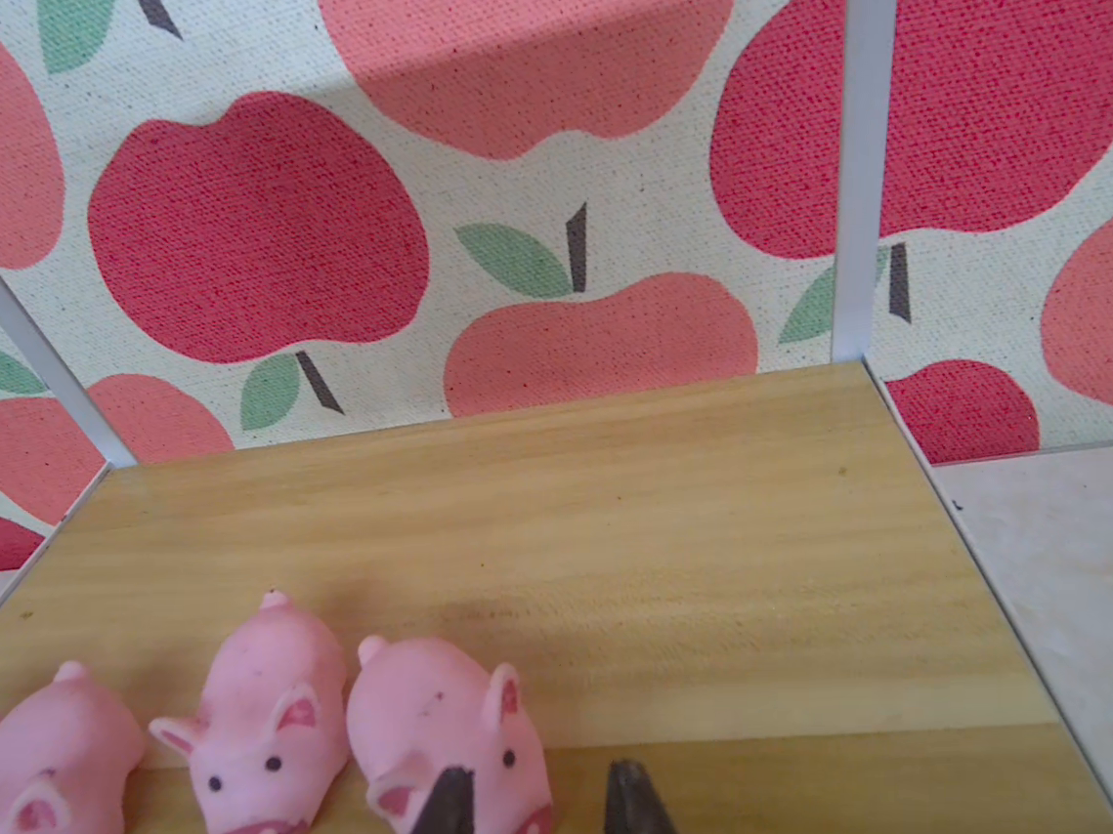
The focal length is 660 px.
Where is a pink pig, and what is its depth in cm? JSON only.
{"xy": [433, 713], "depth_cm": 12.3}
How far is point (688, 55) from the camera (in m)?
0.303
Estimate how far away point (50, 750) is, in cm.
13.8
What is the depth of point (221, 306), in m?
0.383
